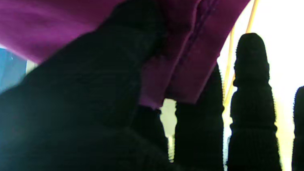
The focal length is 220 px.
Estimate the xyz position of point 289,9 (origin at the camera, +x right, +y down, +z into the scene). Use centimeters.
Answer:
(37.6, -20.7, 53.7)

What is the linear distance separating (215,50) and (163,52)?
27 millimetres

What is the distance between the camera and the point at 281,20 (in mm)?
557

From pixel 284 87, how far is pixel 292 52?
0.106m

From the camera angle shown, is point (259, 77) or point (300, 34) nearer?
point (259, 77)

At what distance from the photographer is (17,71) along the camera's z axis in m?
1.016

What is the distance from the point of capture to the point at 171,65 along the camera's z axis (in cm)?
11.2

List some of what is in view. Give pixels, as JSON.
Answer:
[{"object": "hem", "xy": [216, 22]}]

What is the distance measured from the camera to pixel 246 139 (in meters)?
0.106

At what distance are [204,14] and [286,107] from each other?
2.034ft

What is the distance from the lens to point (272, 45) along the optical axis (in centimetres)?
58.6

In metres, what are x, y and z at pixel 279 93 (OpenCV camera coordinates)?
(0.377, 0.025, 0.600)

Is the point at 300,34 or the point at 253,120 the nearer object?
the point at 253,120

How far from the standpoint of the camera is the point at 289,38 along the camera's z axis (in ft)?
1.813

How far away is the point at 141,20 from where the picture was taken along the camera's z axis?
0.309ft

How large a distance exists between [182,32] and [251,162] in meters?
0.070

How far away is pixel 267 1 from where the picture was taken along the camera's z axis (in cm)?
57.0
